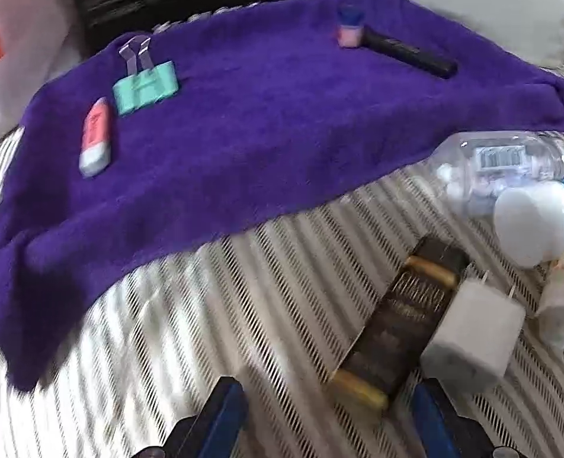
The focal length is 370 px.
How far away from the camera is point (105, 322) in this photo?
0.470 feet

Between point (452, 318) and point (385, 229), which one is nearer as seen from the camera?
point (452, 318)

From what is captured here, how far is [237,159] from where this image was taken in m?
0.142

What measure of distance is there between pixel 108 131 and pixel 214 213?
0.416 feet

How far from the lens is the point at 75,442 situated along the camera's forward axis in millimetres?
111

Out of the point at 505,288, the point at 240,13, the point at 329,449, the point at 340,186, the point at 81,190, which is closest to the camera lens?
the point at 329,449

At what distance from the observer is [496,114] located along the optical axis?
6.81 inches

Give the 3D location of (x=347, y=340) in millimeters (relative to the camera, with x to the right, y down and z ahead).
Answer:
(24, 41, 128)

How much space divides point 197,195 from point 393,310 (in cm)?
8.7

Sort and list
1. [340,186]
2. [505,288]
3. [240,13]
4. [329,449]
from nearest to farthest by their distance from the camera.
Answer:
1. [329,449]
2. [505,288]
3. [340,186]
4. [240,13]

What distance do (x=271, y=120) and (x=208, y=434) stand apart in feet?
0.578

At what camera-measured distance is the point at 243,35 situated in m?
0.285

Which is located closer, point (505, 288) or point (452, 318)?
point (452, 318)

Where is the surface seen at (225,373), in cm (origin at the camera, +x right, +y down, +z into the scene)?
(-2.2, 5.2, 12.5)

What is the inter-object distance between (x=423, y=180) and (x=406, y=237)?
4.0 centimetres

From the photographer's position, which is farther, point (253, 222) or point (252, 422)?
point (253, 222)

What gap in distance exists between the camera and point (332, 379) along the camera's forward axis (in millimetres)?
112

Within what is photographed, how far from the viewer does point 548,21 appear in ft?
0.782

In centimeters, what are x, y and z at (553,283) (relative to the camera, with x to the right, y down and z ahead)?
(10.4, 1.7, 11.1)

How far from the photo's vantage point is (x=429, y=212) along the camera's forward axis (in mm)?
163

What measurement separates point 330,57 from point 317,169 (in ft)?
0.516

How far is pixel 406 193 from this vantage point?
17.1 centimetres

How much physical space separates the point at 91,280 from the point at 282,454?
0.108m
